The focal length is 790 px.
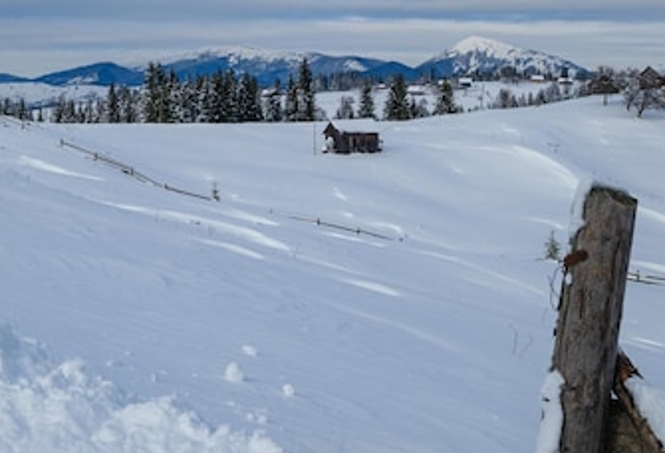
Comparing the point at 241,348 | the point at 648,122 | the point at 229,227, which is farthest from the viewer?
the point at 648,122

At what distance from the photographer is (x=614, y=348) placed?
404 cm

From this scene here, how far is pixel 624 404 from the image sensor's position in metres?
4.08

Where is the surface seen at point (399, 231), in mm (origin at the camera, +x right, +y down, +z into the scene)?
(3452, 242, 42925)

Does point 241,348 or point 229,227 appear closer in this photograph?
point 241,348

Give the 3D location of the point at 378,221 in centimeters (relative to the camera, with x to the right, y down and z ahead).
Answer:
(241, -29, 4465)

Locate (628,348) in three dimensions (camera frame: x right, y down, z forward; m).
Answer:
(4.96, 2.07, 14.43)

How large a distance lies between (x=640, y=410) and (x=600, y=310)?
1.66 ft

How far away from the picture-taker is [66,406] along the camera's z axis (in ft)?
16.0

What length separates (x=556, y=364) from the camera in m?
4.08

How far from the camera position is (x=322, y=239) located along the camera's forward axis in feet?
77.5

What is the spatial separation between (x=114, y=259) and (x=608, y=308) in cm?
849

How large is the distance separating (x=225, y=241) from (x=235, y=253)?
190cm

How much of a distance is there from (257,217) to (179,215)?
18.7 ft

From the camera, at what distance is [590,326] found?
401cm

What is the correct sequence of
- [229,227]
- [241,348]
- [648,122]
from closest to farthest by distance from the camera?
[241,348]
[229,227]
[648,122]

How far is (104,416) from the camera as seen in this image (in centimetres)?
481

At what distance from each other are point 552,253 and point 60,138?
1297 inches

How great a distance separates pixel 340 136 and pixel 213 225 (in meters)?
42.5

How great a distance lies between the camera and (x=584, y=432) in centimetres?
403

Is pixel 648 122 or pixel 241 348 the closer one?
pixel 241 348

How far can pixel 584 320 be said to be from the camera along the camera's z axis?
4.02 m
